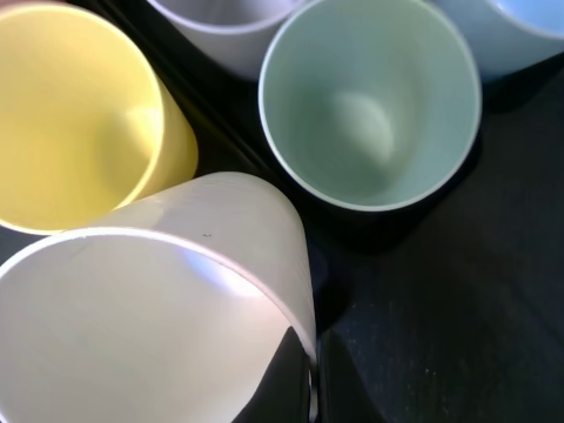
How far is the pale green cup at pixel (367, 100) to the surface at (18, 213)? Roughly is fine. 0.17 m
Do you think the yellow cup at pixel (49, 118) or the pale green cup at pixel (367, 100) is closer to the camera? The yellow cup
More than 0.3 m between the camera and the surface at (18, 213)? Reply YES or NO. NO
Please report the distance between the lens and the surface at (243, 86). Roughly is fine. 0.22 m
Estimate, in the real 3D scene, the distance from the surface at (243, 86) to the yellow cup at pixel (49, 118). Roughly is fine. 0.10 m
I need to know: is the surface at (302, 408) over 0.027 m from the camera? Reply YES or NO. YES
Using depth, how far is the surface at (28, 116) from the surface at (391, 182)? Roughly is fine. 0.16 m
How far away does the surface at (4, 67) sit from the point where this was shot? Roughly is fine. 0.14 m
